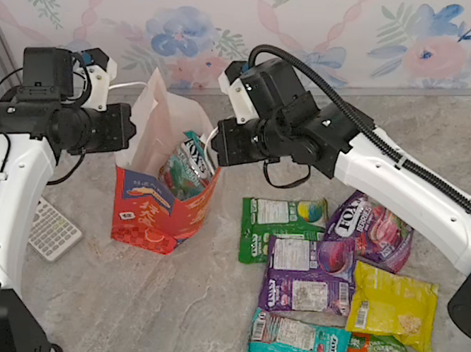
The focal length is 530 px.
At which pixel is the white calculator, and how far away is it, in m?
(53, 233), 0.980 m
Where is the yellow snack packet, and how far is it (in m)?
(379, 295), 0.885 m
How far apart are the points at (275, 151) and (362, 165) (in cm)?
14.7
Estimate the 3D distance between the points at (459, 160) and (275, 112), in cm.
62.2
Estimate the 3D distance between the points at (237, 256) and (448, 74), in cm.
67.4
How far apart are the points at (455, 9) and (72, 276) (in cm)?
92.4
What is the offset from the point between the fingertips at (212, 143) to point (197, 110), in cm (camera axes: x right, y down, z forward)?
-2.5, -5.4, 1.4
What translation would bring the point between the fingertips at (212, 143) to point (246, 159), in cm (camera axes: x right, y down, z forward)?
5.2, 2.3, -8.9
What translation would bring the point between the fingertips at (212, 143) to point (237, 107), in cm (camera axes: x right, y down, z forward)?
4.0, -5.1, -8.7
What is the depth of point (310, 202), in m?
1.022
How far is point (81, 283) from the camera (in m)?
0.938
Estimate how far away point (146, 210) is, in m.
0.895
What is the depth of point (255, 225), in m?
0.986
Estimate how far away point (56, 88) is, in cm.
63.2
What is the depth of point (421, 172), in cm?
56.0
